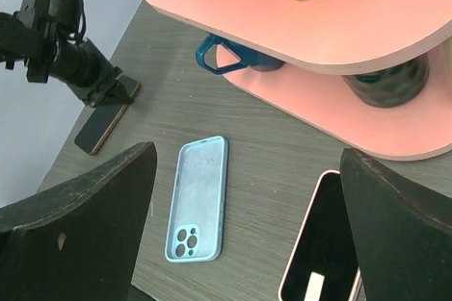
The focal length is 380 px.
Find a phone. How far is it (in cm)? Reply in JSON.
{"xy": [199, 195], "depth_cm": 50.5}
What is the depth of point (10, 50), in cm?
44.2
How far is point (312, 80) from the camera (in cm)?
46.3
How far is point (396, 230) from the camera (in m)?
0.093
